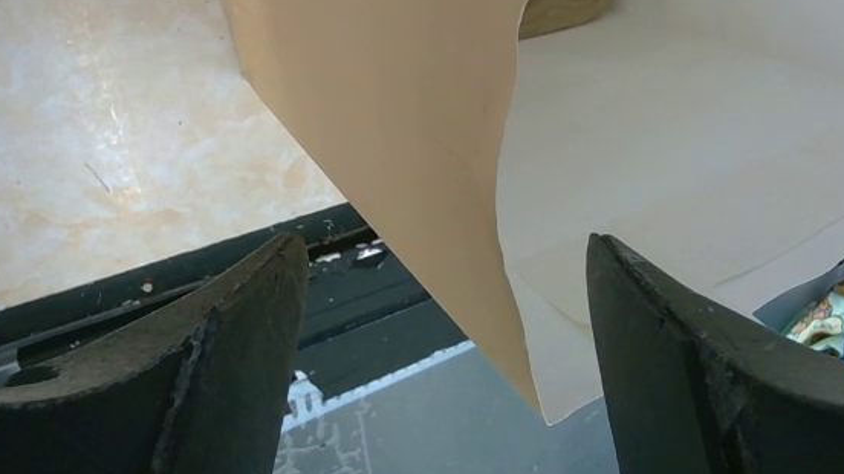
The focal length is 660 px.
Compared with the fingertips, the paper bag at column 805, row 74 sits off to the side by 156 mm to the right.
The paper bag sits 286 mm from the camera.
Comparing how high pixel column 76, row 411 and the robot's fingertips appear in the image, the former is lower.
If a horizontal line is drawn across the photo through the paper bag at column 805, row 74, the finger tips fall below it.
